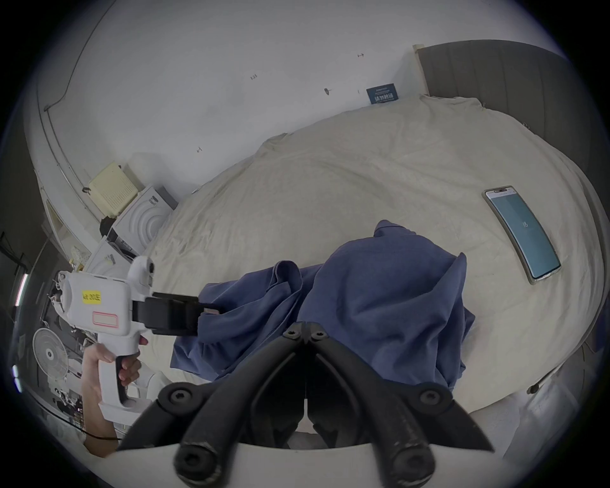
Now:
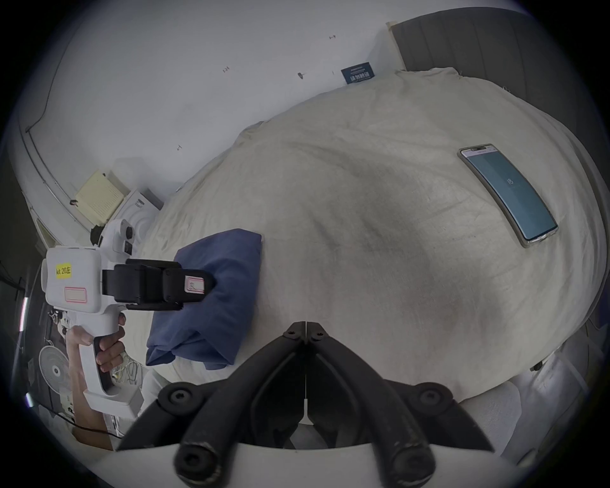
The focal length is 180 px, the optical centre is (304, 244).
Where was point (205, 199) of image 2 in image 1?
[228, 207]
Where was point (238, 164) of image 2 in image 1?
[264, 176]
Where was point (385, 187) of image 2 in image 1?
[419, 223]
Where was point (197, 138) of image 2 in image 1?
[219, 142]
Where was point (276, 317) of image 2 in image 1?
hidden
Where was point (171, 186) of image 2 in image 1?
[187, 187]
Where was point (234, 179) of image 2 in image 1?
[261, 191]
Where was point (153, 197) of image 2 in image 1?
[167, 195]
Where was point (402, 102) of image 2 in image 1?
[431, 133]
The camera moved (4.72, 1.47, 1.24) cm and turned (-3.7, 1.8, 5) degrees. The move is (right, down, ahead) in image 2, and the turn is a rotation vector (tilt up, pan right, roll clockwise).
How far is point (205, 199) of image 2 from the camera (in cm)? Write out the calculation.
In image 1: (228, 207)
Lens distortion: too large to triangulate
Estimated depth ≈ 52.8 cm
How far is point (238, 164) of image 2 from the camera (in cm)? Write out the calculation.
In image 1: (264, 176)
Lens distortion: too large to triangulate
Estimated depth ≈ 56.5 cm
